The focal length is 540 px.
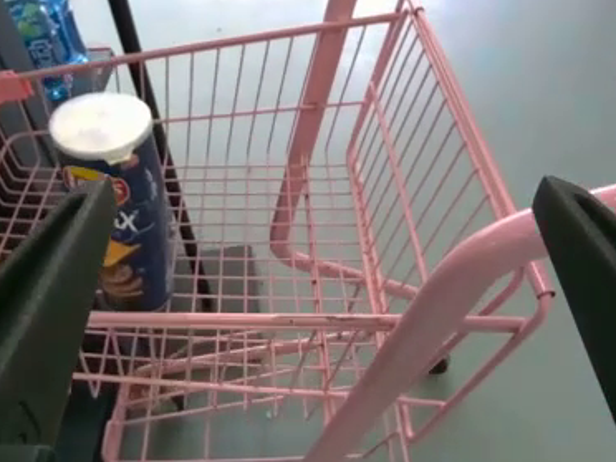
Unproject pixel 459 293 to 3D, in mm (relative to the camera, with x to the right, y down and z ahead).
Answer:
(69, 29, 253)

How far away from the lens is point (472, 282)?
0.815ft

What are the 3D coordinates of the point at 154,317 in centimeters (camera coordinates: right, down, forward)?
(-9.1, 5.1, 31.7)

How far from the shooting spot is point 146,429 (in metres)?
0.871

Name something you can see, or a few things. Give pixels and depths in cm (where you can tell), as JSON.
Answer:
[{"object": "pink wire cart", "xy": [418, 131]}, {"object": "white lid", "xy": [101, 126], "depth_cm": 35.0}]

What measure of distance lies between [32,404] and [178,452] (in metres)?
0.888

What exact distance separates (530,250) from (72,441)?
812mm

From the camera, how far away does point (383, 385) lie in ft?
1.055

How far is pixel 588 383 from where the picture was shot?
1.014m

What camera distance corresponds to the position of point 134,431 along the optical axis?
89.4cm

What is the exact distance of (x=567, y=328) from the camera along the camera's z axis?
108.0 cm

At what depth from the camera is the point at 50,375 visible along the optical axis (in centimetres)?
8.9

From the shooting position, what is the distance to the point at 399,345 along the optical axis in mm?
288
